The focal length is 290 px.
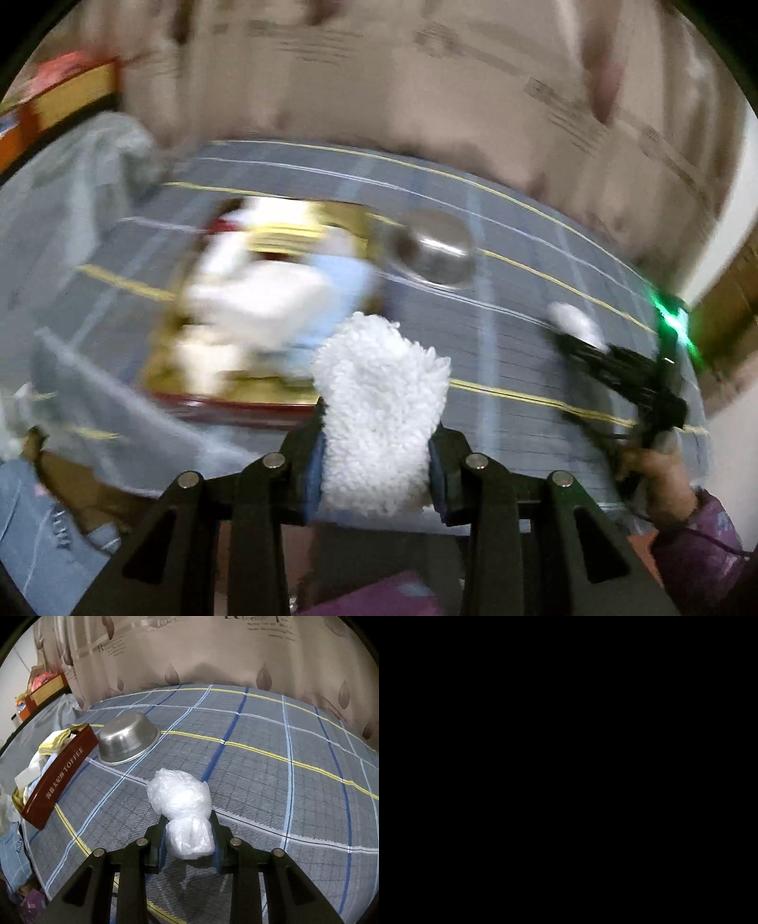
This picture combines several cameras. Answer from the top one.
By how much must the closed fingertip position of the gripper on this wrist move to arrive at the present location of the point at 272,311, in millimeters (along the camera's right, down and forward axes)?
(-66, -45, 53)

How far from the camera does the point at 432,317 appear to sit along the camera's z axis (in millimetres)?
288

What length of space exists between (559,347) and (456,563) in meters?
0.26

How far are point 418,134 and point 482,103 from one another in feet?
0.47

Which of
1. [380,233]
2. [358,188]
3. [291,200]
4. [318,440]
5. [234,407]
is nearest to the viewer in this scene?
[318,440]

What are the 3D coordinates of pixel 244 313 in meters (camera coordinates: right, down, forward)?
(-0.090, -0.009, 0.188)

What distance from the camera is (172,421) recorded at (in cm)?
17.8

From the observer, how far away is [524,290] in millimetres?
347

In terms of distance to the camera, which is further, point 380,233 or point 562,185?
point 562,185

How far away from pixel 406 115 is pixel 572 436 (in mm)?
575

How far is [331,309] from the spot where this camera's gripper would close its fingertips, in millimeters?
96

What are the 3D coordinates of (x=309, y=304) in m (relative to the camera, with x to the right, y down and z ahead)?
(-0.044, -0.016, 0.195)

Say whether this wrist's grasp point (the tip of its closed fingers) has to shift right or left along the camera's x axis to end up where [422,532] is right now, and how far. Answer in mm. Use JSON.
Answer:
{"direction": "right", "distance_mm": 35}

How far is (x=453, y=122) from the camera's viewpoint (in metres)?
0.44

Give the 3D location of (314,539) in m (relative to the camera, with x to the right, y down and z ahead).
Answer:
(-0.040, 0.144, 0.156)

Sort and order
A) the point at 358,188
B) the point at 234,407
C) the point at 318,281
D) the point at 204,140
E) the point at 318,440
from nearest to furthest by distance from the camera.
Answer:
the point at 318,440, the point at 234,407, the point at 318,281, the point at 358,188, the point at 204,140

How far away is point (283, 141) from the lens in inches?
20.16

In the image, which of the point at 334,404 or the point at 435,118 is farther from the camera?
the point at 435,118

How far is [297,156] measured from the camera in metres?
0.47

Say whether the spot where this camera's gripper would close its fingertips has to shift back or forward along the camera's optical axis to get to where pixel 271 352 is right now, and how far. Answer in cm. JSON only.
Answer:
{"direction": "forward", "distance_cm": 5.7}

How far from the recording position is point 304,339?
19.6cm

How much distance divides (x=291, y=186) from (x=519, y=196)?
455 millimetres

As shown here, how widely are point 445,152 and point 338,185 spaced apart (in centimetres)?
24.7

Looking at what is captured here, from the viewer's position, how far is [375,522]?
17.1 cm

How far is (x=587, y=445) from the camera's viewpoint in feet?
0.73

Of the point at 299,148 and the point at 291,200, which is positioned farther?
the point at 299,148

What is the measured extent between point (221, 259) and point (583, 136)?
0.64 m
